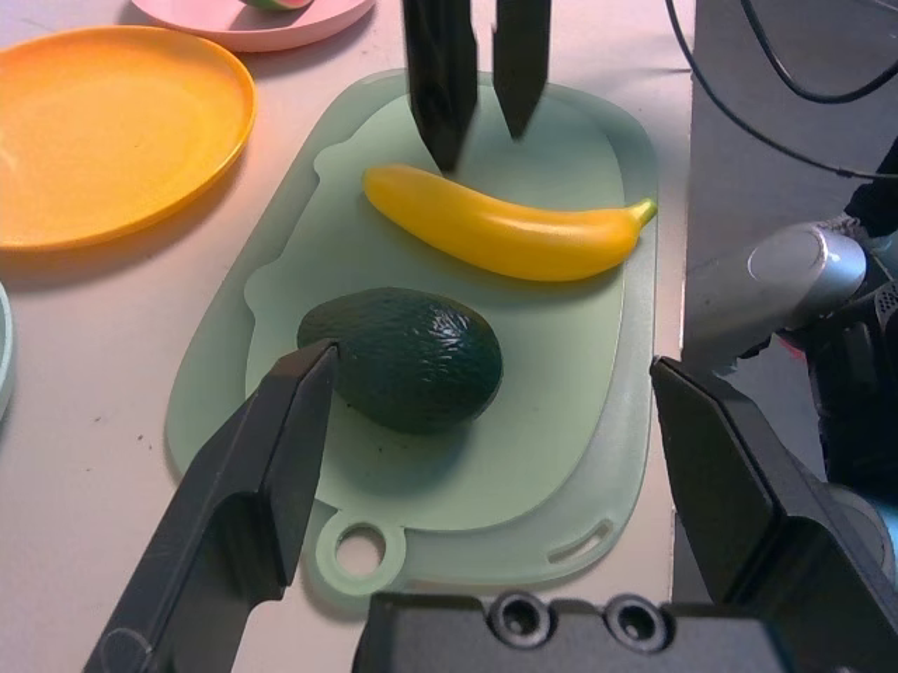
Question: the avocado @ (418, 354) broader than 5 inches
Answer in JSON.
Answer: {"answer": false}

